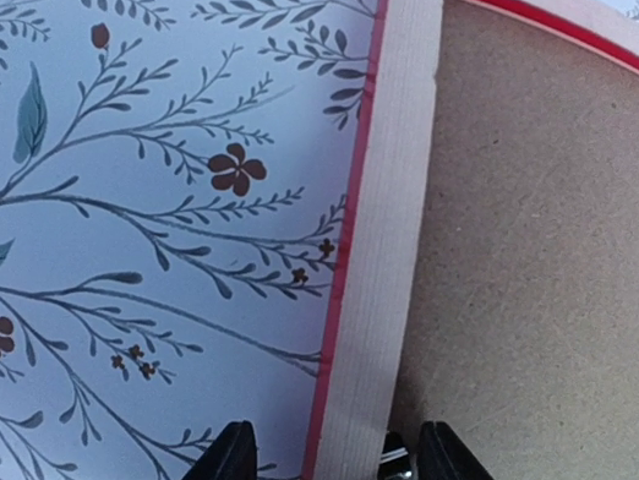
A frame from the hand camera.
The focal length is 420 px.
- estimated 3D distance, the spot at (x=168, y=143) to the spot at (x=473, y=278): 4 in
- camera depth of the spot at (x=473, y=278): 4 in
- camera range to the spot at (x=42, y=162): 4 in
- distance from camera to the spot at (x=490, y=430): 4 in
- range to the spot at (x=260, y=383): 4 in
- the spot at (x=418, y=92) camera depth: 4 in
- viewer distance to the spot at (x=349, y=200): 4 in
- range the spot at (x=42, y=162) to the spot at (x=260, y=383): 4 in
